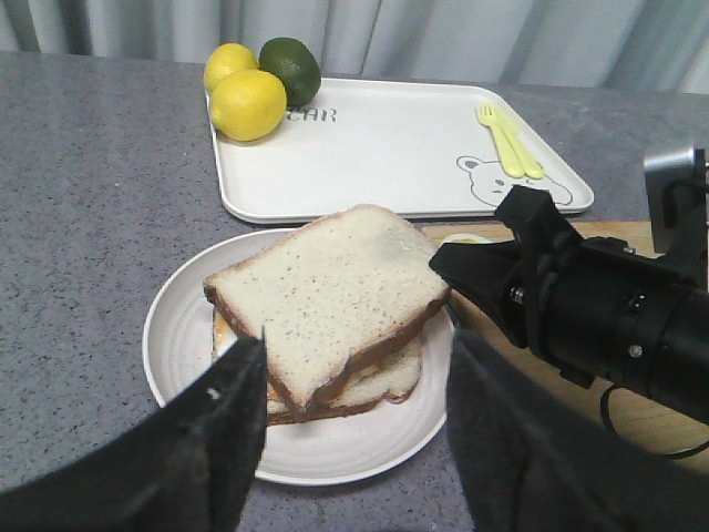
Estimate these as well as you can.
depth to pixel (42, 480) (cm): 7
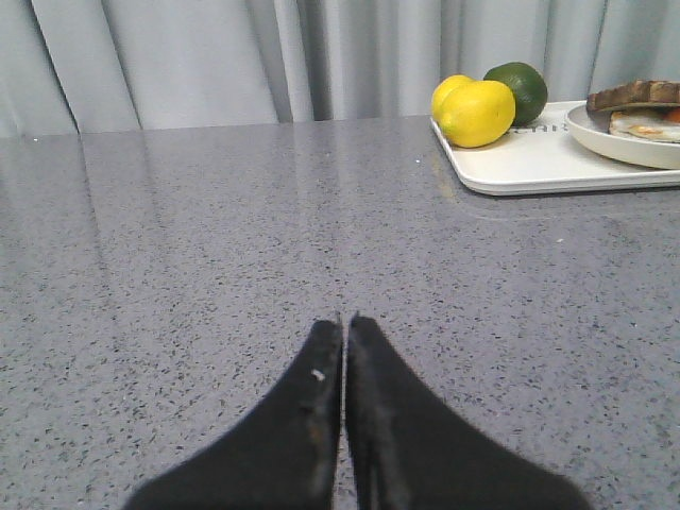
depth to pixel (424, 329) (cm): 26
